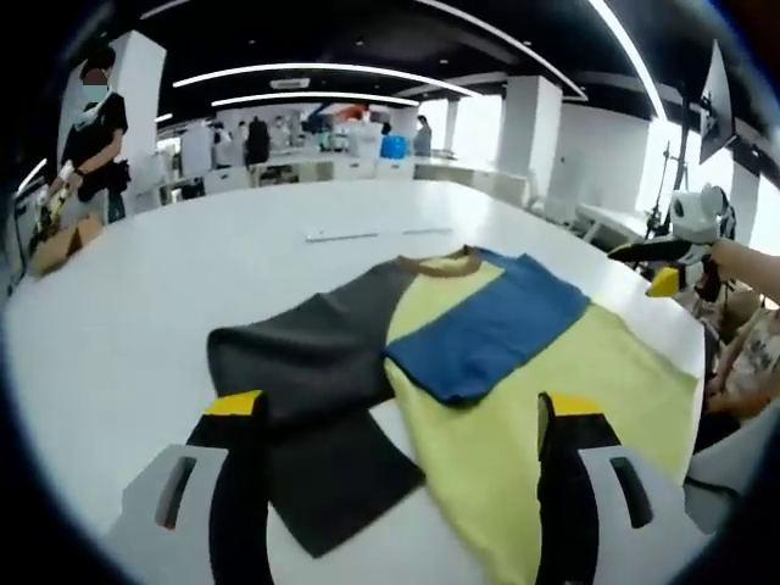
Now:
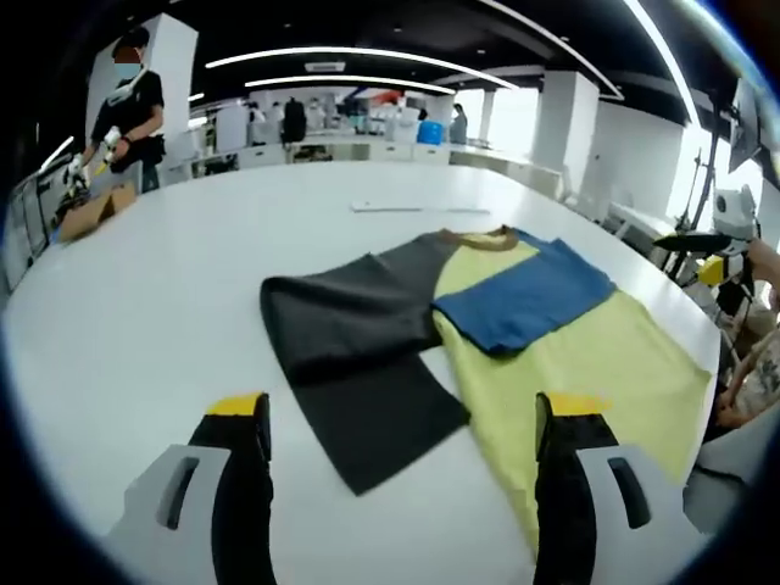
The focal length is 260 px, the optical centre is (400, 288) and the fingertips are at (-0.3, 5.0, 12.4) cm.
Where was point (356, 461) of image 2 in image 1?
[311, 525]
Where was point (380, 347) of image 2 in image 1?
[328, 405]
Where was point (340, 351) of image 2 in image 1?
[286, 411]
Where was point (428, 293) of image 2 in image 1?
[380, 337]
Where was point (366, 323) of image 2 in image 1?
[313, 377]
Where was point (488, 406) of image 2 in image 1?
[445, 464]
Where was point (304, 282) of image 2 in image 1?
[250, 332]
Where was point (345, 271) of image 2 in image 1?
[293, 315]
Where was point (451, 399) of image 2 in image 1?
[405, 460]
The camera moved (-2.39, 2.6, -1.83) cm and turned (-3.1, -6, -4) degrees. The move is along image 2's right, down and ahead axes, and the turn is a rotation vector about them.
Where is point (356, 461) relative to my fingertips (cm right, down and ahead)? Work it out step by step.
Match in image 1: (311, 525)
Lens distortion: too large to triangulate
Depth ≈ 12.5 cm
Right of the camera ≈ -2.6 cm
Down from the camera ≈ 10.1 cm
From the fingertips = (right, down, depth) − fingertips = (-2.6, 10.1, 12.5) − (-0.3, 5.0, 12.4) = (-2.3, 5.1, 0.1) cm
Between the fingers? no
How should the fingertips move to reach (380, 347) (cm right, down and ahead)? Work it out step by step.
Match in image 1: (328, 405)
Lens distortion: too large to triangulate
Depth ≈ 18.8 cm
Right of the camera = (x − centre x) × depth ÷ focal length = (380 − 400) × 18.8 ÷ 260 = -1.4 cm
Down from the camera = (y − centre y) × depth ÷ focal length = (347 − 288) × 18.8 ÷ 260 = 4.3 cm
From the fingertips = (right, down, depth) − fingertips = (-1.4, 4.3, 18.8) − (-0.3, 5.0, 12.4) = (-1.1, -0.7, 6.4) cm
Between the fingers? no
